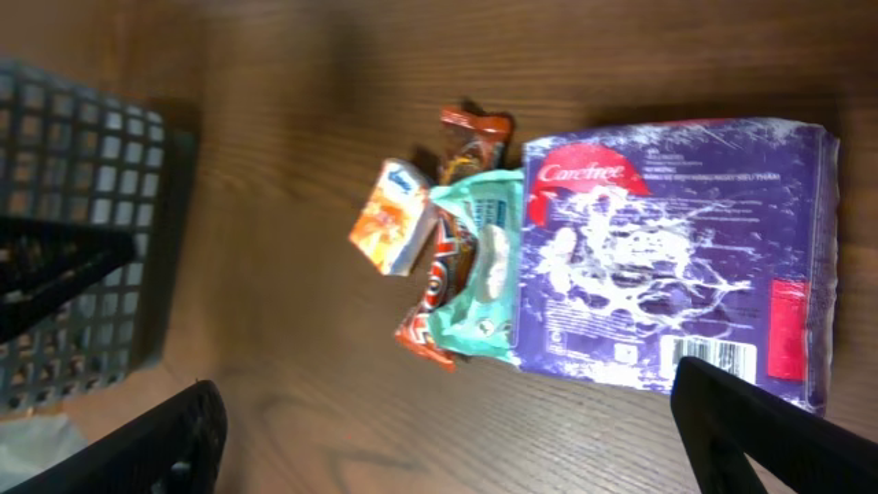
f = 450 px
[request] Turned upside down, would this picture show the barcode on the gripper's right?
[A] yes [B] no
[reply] B
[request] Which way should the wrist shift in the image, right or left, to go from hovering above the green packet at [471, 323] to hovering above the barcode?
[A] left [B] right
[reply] B
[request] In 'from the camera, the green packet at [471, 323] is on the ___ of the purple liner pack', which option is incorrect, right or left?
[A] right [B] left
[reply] A
